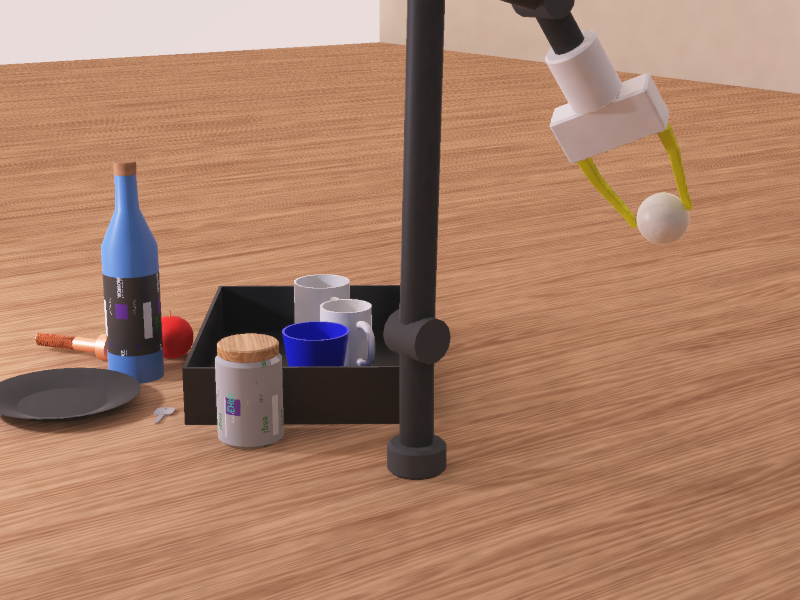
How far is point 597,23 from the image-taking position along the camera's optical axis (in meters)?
5.835

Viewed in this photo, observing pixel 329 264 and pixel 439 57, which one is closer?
pixel 439 57

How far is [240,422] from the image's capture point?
1617mm

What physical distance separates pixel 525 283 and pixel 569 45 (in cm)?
82.0

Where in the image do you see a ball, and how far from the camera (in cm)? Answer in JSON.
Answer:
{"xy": [662, 218], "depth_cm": 171.5}

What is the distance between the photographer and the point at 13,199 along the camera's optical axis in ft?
10.226

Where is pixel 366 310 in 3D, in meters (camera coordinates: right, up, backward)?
(-0.046, -0.014, -1.865)

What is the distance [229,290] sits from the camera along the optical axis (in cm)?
207.4

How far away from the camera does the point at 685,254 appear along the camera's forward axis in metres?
2.587

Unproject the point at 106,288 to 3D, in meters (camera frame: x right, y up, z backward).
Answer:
(-0.397, 0.016, -1.842)

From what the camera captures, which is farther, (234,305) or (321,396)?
(234,305)

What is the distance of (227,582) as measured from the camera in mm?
1303

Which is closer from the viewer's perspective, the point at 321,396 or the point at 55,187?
the point at 321,396

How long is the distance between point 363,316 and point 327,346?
11.1 centimetres

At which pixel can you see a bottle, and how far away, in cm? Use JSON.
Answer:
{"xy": [131, 285], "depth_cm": 182.8}

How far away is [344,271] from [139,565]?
1181 mm

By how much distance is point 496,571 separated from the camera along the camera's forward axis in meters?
1.324

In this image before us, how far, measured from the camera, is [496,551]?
4.481 ft

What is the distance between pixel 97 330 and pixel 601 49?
36.56 inches
